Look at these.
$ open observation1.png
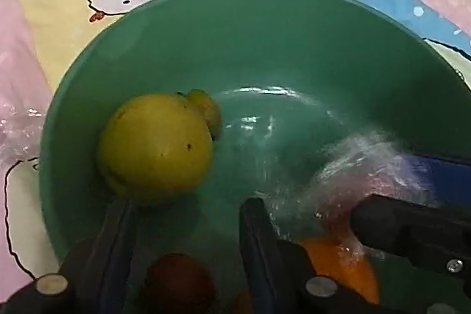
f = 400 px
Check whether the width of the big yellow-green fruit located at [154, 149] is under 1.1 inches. no
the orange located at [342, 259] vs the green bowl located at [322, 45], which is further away green bowl
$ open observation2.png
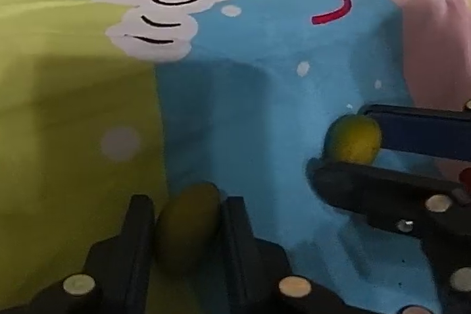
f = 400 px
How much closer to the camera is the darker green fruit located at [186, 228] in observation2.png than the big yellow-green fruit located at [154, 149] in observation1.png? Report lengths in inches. 2.6
